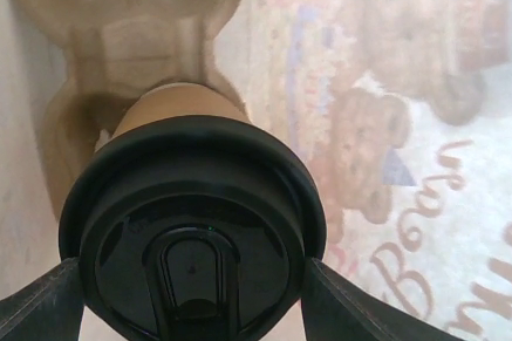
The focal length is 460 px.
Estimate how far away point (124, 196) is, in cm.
12.7
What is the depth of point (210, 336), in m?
0.152
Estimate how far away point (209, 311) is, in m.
0.149
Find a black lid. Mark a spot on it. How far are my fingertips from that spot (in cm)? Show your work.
Where the fingertips would meet: pixel (192, 269), depth ~ 14.9 cm
Black lid: pixel (192, 219), depth ~ 13.3 cm
Ahead = object depth - fingertip depth = 13.3 - 14.9 = -1.6 cm
Right of the fingertips ~ 0.0 cm
Down from the fingertips ~ -1.6 cm
Straight-line distance = sqrt(ahead**2 + right**2 + down**2) = sqrt((-1.6)**2 + 0.0**2 + (-1.6)**2) = 2.3 cm
